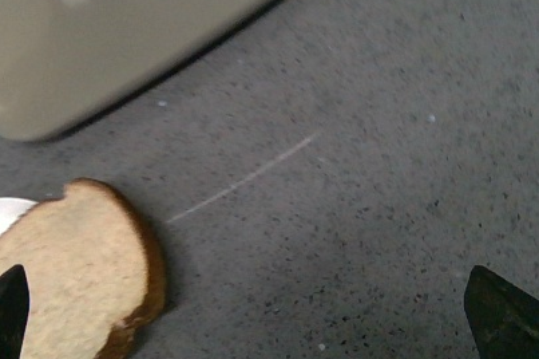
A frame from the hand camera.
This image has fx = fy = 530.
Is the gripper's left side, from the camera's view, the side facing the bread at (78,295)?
yes
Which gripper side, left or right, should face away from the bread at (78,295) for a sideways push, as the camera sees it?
right
